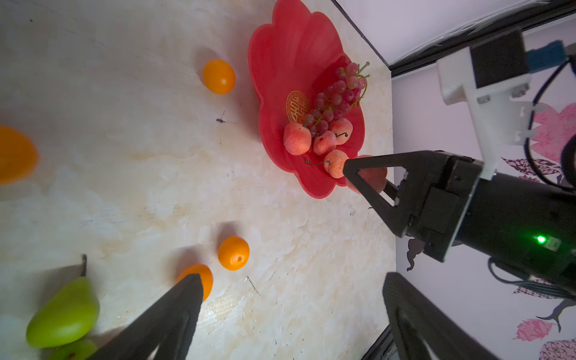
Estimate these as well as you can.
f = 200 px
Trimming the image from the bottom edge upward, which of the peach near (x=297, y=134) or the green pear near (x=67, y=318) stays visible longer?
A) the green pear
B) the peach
B
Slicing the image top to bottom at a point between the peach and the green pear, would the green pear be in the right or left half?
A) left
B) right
A
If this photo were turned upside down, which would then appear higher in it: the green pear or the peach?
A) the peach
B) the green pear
B
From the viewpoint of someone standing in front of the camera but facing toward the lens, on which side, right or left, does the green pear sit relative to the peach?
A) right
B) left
A
